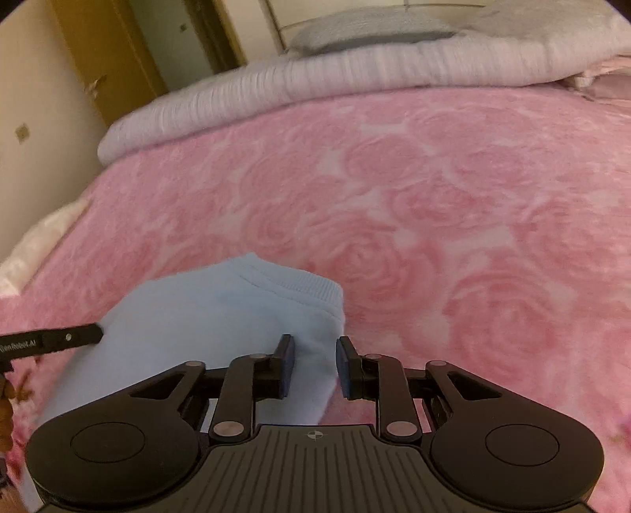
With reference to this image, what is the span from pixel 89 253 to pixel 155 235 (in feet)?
0.630

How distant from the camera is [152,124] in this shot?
735 millimetres

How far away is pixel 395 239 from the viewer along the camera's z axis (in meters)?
0.242

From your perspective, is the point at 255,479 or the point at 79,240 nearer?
the point at 255,479

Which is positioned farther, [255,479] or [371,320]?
[371,320]

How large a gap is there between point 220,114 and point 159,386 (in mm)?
763

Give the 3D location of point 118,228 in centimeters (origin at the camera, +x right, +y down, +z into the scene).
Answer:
(-35.8, -8.0, 45.3)

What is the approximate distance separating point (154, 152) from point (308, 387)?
0.906m

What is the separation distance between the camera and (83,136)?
51.27 inches

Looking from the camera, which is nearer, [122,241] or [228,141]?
[122,241]

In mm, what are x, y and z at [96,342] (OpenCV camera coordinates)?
(-196, 63, 208)

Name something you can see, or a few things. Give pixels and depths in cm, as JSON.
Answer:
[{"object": "yellow door", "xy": [106, 59], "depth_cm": 113.3}]

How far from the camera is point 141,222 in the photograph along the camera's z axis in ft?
1.420

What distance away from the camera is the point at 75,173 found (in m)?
1.310

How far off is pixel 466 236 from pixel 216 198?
1.067 ft

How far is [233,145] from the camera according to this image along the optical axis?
1.764 feet

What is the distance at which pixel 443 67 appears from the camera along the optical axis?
47.9 cm

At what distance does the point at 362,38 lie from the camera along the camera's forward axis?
52.9 centimetres
